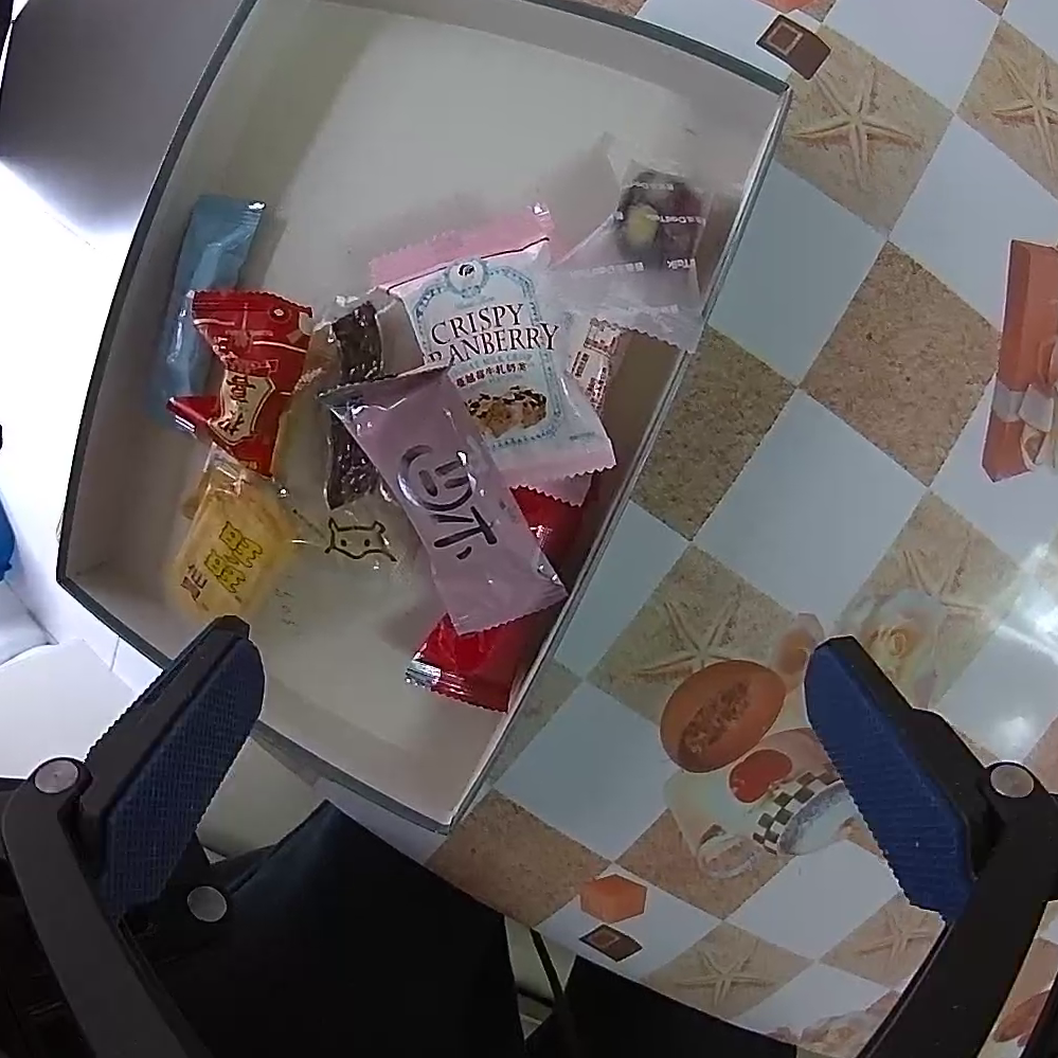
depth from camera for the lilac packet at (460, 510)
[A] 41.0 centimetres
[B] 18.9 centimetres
B
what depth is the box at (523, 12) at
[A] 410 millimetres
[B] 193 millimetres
B
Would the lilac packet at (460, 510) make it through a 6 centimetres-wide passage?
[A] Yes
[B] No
A
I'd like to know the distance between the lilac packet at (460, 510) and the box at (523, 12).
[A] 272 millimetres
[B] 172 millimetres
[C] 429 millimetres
B
